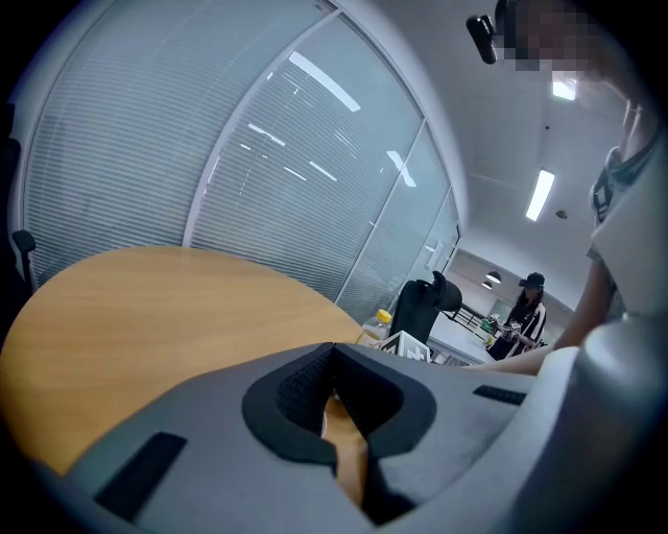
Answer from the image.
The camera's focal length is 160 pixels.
I'd like the distance from the camera to pixel column 416, row 234. Reply in plain English.
Answer:
I'd estimate 167.8 centimetres.
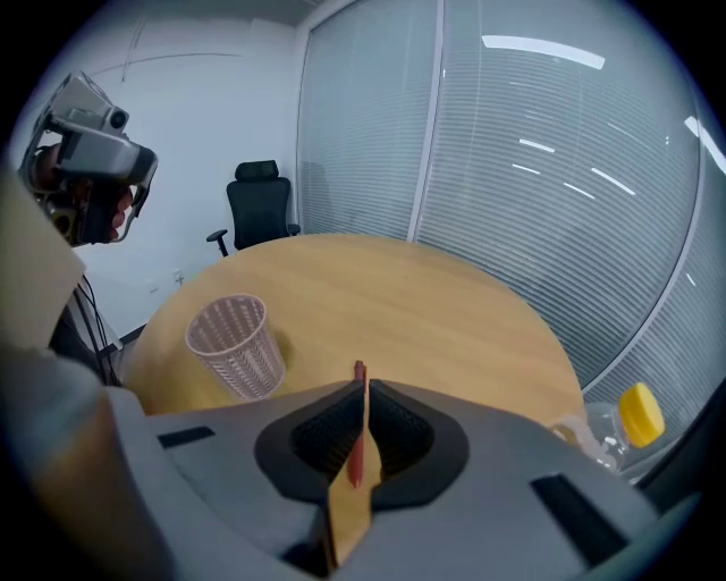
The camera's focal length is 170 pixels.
I'd like the distance from the camera to pixel column 467, row 159. Reply in plain English.
Answer:
I'd estimate 49.4 centimetres.
